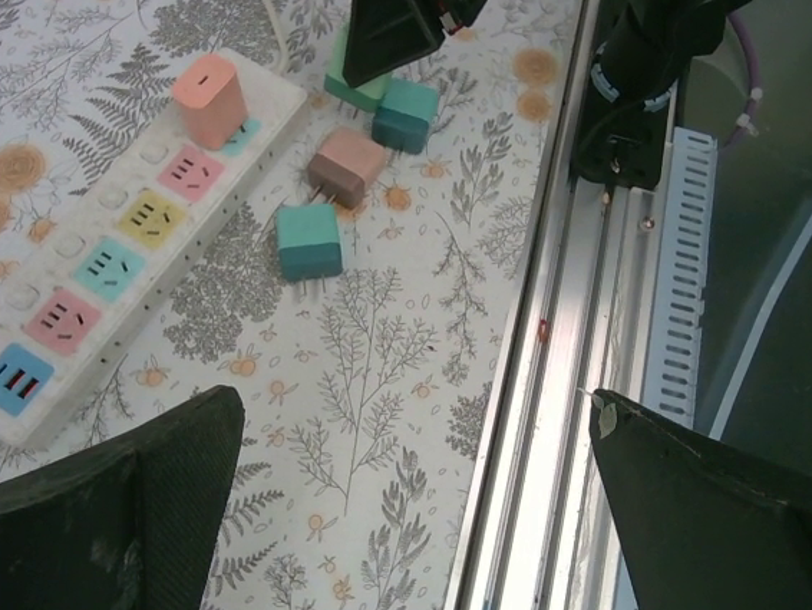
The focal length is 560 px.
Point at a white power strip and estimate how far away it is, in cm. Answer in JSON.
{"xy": [52, 333], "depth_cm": 33.9}
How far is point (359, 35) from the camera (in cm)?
35.4
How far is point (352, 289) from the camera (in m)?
0.396
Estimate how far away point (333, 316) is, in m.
0.389
